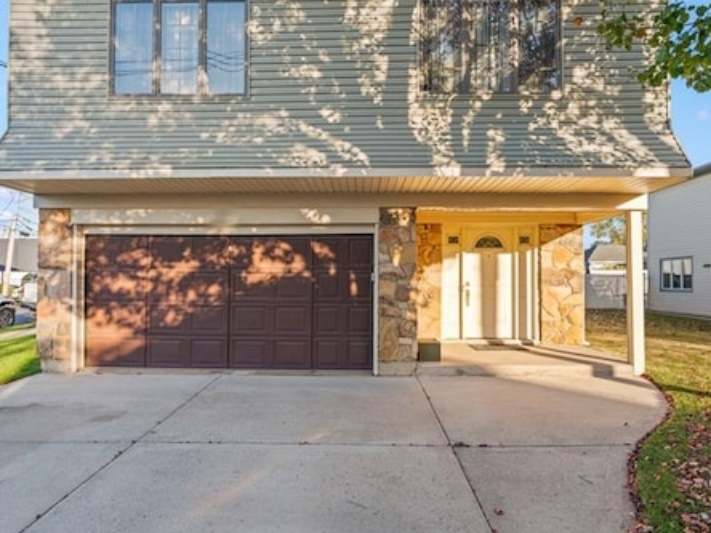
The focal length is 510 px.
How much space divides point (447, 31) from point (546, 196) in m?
2.83

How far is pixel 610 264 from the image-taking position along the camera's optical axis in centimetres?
3267

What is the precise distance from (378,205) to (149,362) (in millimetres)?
4357

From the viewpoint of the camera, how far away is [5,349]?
385 inches

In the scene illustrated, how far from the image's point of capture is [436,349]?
26.9 feet

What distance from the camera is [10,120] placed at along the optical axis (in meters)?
7.21

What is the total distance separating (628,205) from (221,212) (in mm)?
6190

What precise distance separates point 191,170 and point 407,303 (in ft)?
11.9

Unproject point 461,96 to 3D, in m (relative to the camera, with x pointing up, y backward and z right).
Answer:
(2.37, -7.07, 1.49)

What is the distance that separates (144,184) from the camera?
286 inches

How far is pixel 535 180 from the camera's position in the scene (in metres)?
6.94

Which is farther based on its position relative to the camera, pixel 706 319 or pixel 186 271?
pixel 706 319

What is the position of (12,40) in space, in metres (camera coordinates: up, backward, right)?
(3.21, -7.23, -4.88)

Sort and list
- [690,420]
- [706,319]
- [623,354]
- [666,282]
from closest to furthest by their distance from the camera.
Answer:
[690,420], [623,354], [706,319], [666,282]

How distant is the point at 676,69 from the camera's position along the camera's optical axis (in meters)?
4.53

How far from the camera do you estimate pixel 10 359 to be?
8.77 meters

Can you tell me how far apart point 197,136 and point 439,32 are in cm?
370

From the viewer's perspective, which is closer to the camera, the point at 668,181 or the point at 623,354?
the point at 668,181

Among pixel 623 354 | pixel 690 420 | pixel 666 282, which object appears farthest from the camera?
pixel 666 282

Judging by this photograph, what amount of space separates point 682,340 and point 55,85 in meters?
13.2

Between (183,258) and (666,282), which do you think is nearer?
(183,258)

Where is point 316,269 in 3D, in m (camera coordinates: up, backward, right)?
(-0.05, -7.96, -0.61)

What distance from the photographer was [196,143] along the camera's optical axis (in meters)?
7.10
